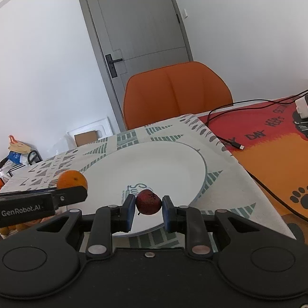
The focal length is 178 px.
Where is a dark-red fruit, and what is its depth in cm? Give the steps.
Location: (148, 202)
Endpoints: (139, 192), (155, 213)
Apparent size = √((155 − 139)² + (213 − 192)²) = 26 px
Real size ≈ 1.9 cm
Depth = focal length × real size / apparent size = 178 × 1.9 / 26 = 13.0 cm
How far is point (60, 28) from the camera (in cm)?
120.5
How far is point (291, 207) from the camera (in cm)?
16.2
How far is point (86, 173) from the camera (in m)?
0.296
